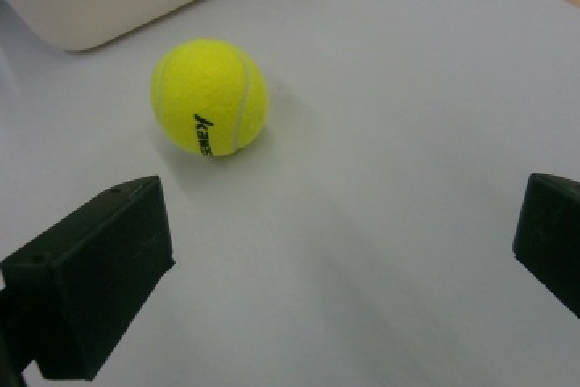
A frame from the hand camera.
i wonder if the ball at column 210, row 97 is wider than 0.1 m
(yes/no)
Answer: No.
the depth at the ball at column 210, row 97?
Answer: 17.7 cm.
